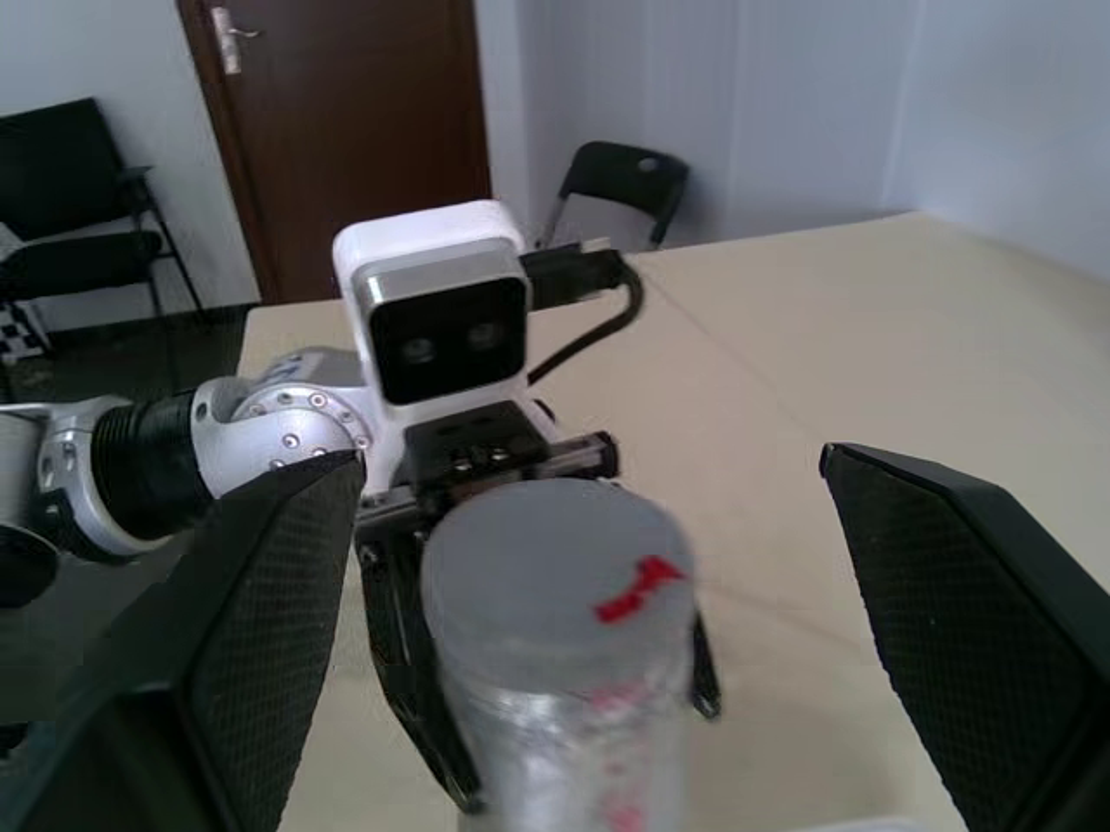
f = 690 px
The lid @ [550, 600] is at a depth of 10.8 cm.
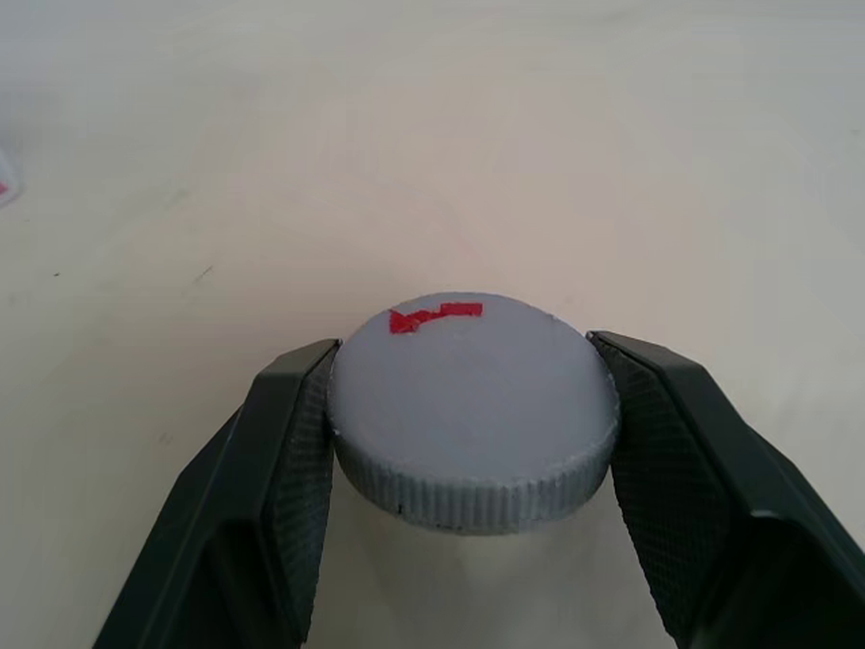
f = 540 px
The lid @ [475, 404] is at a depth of 7.9 cm.
